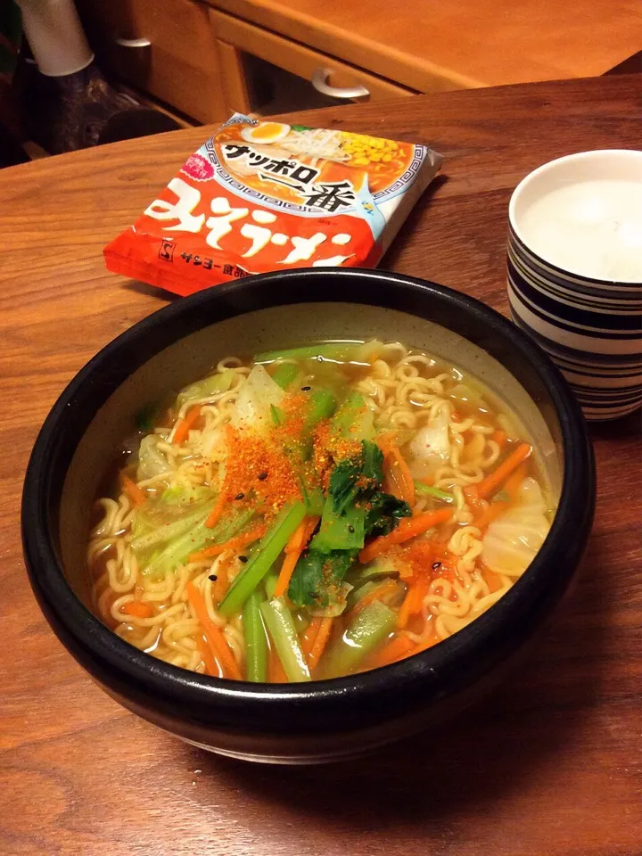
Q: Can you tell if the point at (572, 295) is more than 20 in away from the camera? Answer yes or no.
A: No
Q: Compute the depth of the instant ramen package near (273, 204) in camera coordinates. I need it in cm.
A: About 55.5 cm.
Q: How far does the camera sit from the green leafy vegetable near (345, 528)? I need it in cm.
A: 38.8 cm.
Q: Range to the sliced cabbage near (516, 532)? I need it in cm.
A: The depth is 39.6 cm.
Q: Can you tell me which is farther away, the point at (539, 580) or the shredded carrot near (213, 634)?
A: I think the shredded carrot near (213, 634).
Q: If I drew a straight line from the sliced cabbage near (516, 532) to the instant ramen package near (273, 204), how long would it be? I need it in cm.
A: Estimated: 23.8 cm.
